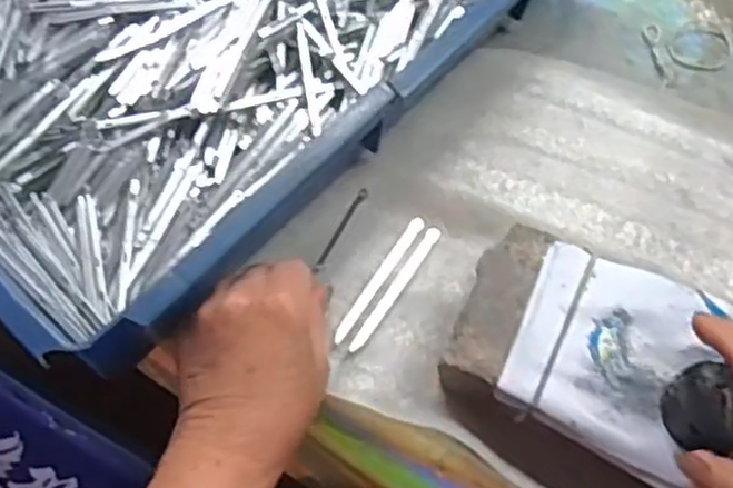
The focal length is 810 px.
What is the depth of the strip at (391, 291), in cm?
45.0
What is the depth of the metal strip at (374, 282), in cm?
45.8
